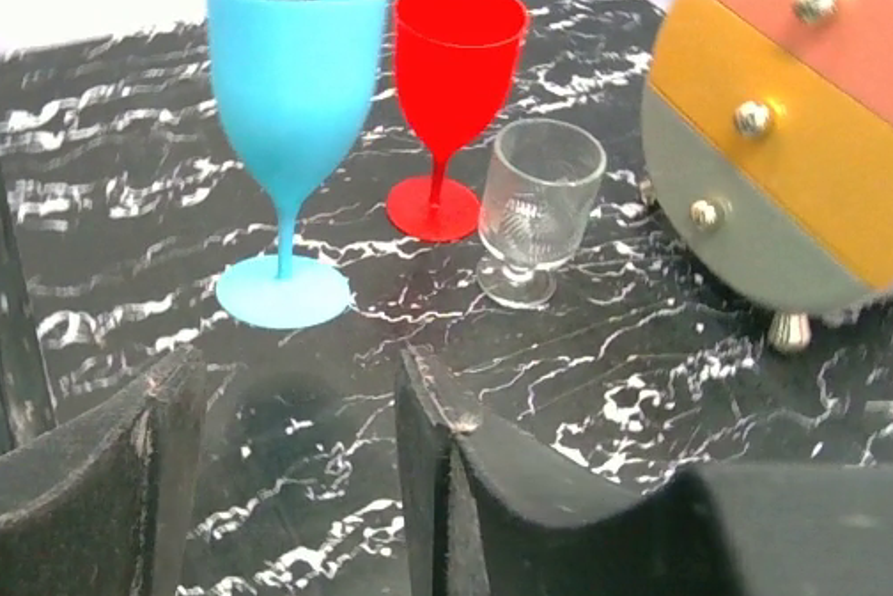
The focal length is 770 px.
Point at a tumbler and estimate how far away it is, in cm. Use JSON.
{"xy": [537, 203], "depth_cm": 45.7}
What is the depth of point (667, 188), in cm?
55.3
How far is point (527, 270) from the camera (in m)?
0.538
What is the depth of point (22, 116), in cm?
67.4
